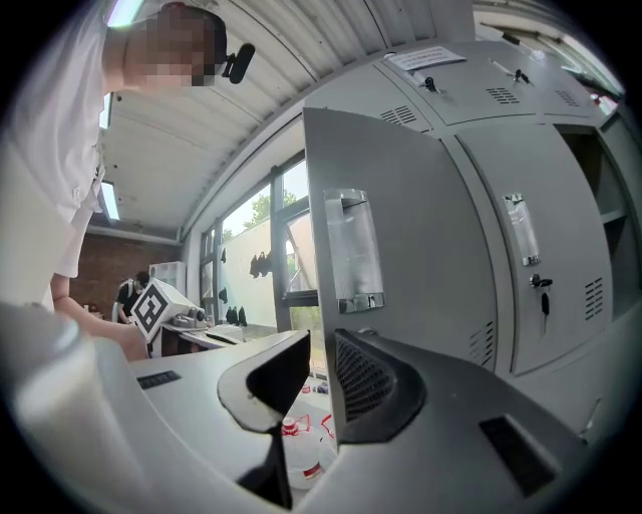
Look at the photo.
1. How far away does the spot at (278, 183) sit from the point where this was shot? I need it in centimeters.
160.5 centimeters.
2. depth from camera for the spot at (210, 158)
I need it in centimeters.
154.9 centimeters.
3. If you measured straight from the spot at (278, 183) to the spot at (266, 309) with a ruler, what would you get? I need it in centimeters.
142.7 centimeters.
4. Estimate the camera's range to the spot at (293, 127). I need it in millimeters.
1186 millimeters.
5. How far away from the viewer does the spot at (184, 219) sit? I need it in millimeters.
2671 millimeters.
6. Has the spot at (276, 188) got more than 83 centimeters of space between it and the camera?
Yes.
